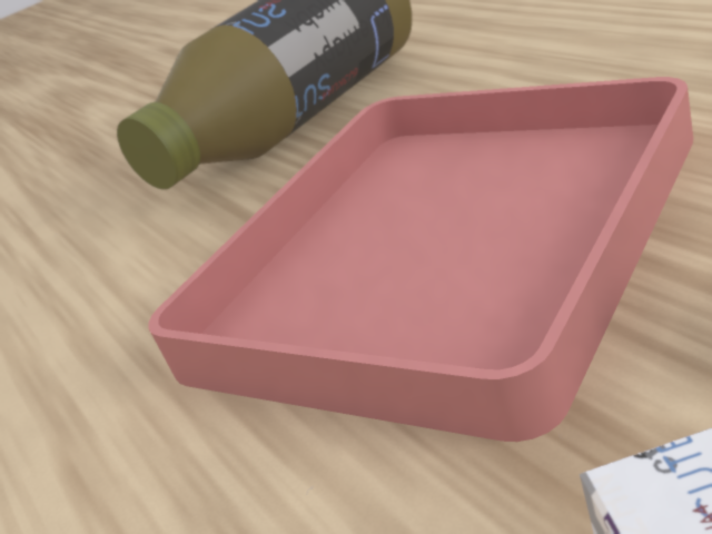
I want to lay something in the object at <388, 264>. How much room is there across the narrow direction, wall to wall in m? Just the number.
0.109
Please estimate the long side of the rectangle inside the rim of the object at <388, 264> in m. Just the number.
0.133
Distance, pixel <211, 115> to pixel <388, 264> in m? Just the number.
0.110
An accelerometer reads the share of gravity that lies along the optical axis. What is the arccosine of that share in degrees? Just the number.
60
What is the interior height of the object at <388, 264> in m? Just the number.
0.015
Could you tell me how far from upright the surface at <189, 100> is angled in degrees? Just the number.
43
